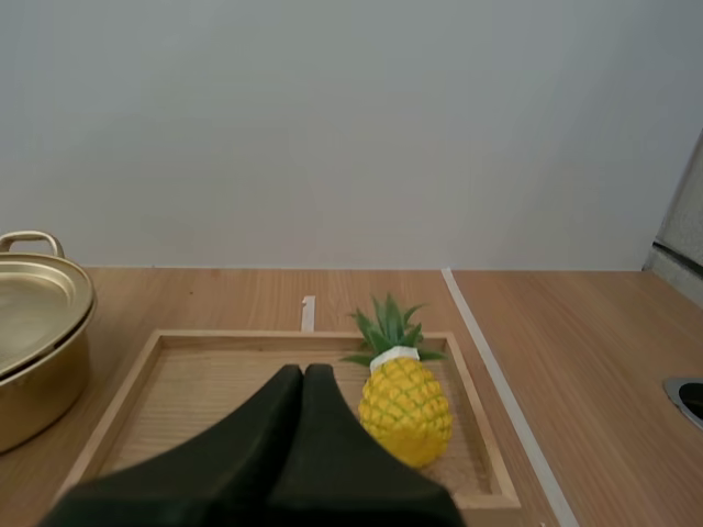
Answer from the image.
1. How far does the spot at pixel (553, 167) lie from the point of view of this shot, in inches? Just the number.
18.4
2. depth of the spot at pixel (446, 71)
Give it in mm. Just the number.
412
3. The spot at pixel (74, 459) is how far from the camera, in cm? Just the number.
28.2
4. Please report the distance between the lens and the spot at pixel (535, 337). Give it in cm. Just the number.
42.1
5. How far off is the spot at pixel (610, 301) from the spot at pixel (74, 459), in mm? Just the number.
529
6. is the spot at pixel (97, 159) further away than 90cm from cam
No.
